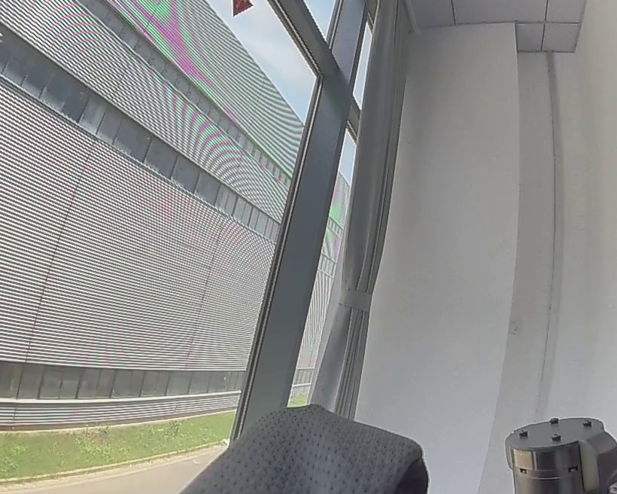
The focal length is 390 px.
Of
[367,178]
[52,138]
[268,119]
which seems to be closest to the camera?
[52,138]

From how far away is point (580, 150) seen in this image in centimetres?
191.9

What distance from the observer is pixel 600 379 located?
1.40 meters

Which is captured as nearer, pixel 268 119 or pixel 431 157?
pixel 268 119

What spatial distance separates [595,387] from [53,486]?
193.1 cm

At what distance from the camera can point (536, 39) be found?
2136 millimetres

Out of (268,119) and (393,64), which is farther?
(393,64)

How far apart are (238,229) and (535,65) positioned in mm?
2207

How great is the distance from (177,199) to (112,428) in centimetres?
60.2

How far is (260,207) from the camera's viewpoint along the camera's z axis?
131.7 cm

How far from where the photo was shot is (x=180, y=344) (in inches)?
41.01

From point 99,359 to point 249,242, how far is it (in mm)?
608

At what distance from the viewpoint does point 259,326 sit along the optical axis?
53.30 inches

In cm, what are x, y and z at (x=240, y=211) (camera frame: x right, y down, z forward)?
(-21.3, -11.0, 121.8)

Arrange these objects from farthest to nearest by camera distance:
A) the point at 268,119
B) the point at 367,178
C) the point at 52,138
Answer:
the point at 367,178
the point at 268,119
the point at 52,138

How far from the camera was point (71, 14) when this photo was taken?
624mm

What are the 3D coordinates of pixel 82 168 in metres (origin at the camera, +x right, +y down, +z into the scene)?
(-0.469, -0.157, 0.731)

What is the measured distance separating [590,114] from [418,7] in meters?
1.22

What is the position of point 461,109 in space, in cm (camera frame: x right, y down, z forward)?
(86.2, -75.3, 203.6)

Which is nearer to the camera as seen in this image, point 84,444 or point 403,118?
point 84,444

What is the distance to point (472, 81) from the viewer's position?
205.9 cm

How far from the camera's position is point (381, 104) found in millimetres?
1903

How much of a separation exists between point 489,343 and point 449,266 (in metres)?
0.40
